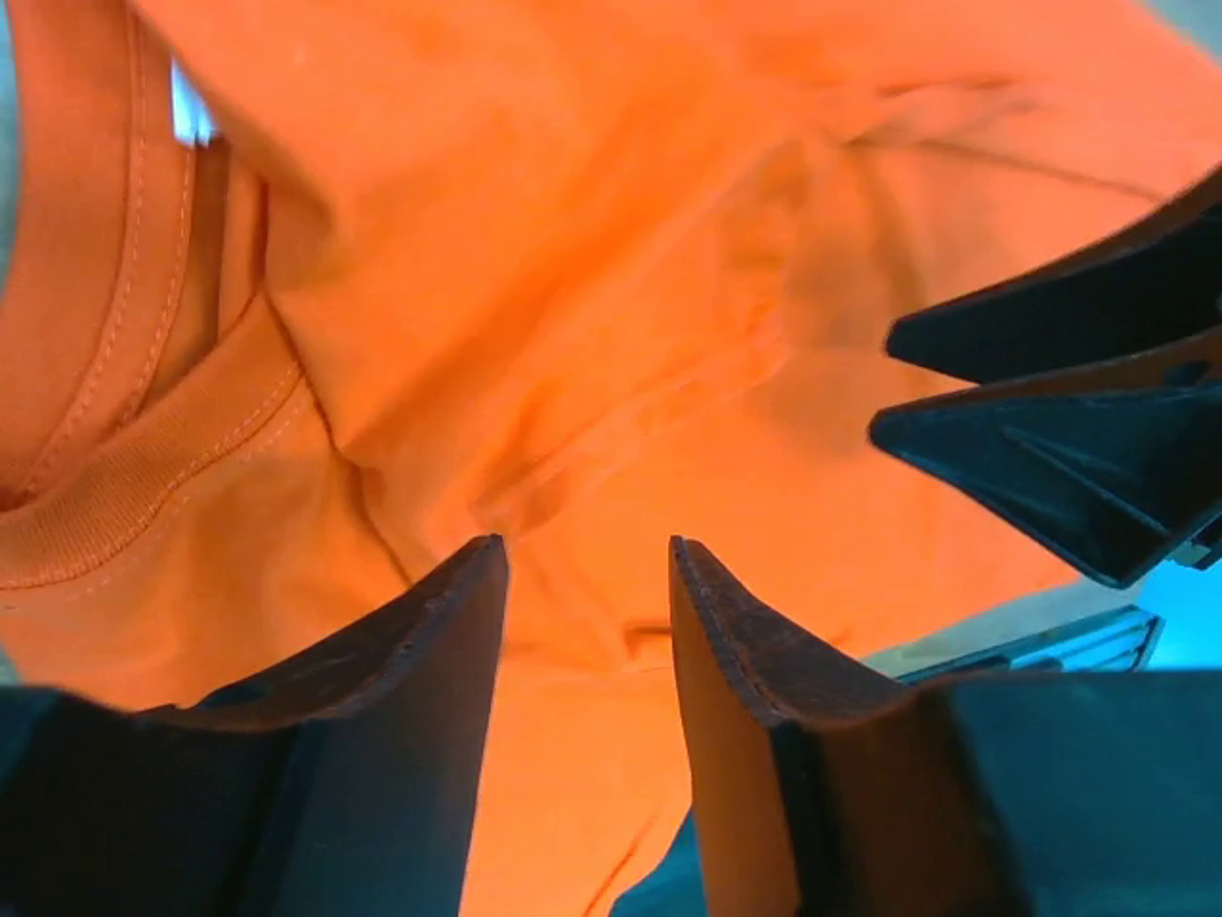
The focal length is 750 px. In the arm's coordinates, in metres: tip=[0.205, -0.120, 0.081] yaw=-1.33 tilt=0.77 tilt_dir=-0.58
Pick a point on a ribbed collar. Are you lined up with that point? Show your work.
Ribbed collar: pixel (115, 518)
Going straight down, the gripper lands at: (452, 454)
Error right in the image ≈ -0.076 m
Error up in the image ≈ 0.003 m
Image right, in the arm's axes = (cos(yaw), sin(yaw)) = (cos(-1.33), sin(-1.33)) = (0.238, -0.971)
Image up, in the arm's axes = (-sin(yaw), cos(yaw)) = (0.971, 0.238)
Move = error right · image right + error up · image up = -0.076 · (0.238, -0.971) + 0.003 · (0.971, 0.238) = (-0.015, 0.075) m
New position = tip + move = (0.205, -0.120) + (-0.015, 0.075) = (0.190, -0.045) m
Distance to move = √((-0.015)² + 0.075²) = 0.076 m
Lined up (within 0.02 m)? 0.076 ≥ 0.02, so no
